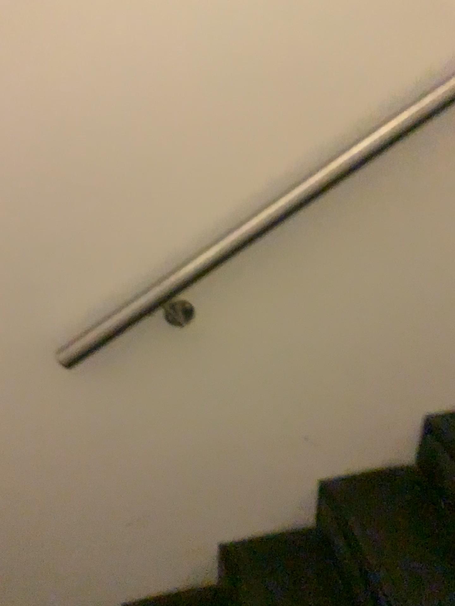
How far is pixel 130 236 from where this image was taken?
36.5 inches

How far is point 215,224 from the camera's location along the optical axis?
3.14 feet

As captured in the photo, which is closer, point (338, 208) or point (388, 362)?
point (338, 208)

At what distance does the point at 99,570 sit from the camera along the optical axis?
1306 millimetres

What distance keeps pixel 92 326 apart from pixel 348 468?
2.66 ft

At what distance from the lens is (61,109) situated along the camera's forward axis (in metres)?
0.81

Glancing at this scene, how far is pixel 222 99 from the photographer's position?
2.81ft

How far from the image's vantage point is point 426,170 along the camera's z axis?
987 mm

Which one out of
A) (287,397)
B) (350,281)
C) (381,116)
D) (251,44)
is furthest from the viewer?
(287,397)

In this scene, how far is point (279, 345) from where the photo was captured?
1112 mm

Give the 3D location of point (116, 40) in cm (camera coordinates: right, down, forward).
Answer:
(-17, -39, 78)

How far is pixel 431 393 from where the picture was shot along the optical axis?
131 centimetres

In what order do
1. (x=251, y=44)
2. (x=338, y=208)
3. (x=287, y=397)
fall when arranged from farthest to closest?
(x=287, y=397)
(x=338, y=208)
(x=251, y=44)

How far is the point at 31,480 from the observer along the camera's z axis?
1.12 m

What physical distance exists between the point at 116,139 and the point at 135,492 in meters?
0.81

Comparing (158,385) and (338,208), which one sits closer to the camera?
(338,208)

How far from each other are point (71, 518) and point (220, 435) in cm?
40

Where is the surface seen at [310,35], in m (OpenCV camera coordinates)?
(0.14, -0.43, 0.84)

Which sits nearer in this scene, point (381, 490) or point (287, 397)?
point (287, 397)

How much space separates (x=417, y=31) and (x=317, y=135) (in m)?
0.24

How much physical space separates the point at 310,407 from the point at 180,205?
60 cm

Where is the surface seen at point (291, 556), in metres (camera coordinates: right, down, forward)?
(0.17, 0.66, 1.31)

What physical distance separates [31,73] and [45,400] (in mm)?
615
